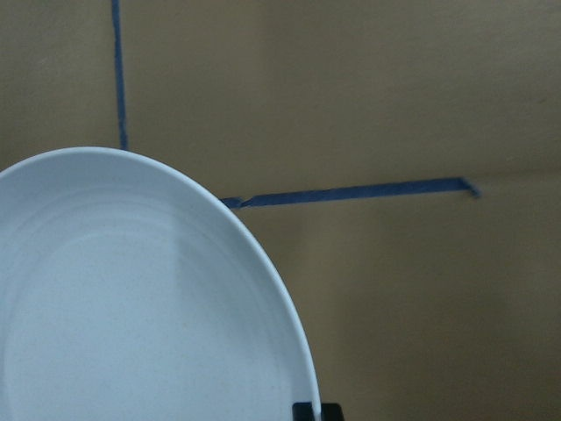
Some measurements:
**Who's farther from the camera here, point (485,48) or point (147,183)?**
point (485,48)

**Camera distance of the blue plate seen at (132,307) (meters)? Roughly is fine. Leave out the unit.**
0.19

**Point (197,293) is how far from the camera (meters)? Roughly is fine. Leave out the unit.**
0.18

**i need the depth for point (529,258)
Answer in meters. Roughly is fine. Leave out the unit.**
0.28

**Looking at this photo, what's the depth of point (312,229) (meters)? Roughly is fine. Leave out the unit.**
0.32

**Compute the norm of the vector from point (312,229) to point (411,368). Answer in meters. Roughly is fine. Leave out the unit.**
0.13

